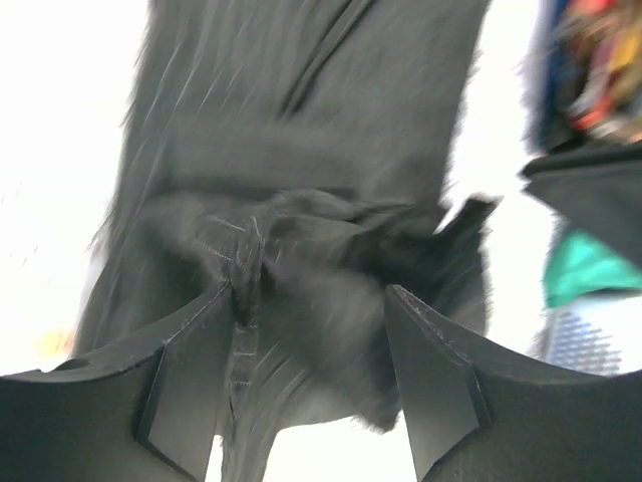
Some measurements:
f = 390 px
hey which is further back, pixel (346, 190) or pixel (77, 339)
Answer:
pixel (346, 190)
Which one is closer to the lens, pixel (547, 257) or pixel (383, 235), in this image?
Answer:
pixel (383, 235)
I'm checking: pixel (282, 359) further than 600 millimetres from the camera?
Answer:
no
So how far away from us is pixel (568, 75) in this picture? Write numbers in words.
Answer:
three hundred thirty-two millimetres
